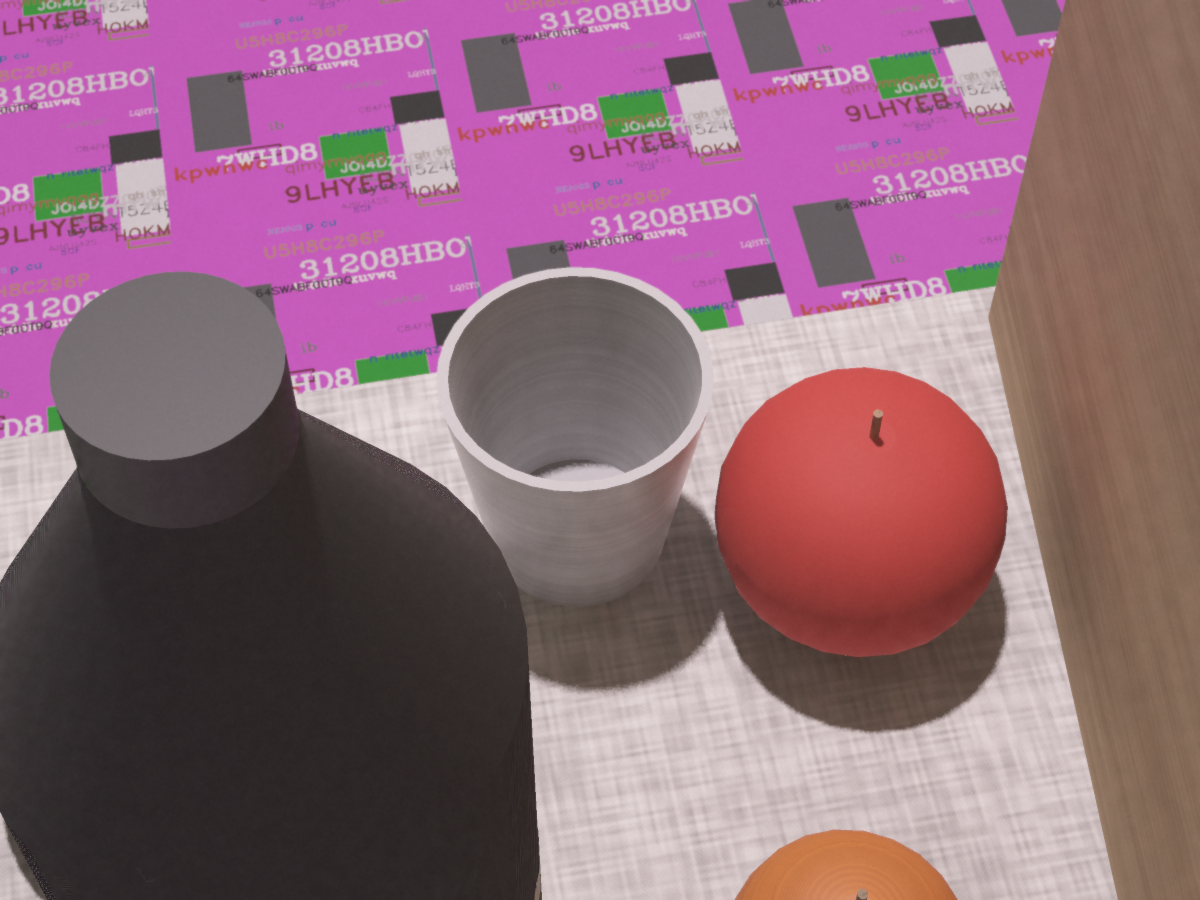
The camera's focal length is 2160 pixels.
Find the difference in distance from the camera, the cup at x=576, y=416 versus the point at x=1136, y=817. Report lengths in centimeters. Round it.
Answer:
8 centimeters.
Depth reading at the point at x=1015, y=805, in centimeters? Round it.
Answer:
58 centimeters.
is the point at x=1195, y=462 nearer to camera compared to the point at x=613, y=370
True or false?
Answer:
True.
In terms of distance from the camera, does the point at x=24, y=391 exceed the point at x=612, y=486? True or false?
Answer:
True.
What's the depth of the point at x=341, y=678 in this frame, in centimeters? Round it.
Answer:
30 centimeters.
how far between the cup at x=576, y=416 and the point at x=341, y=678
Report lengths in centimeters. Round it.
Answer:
32 centimeters.
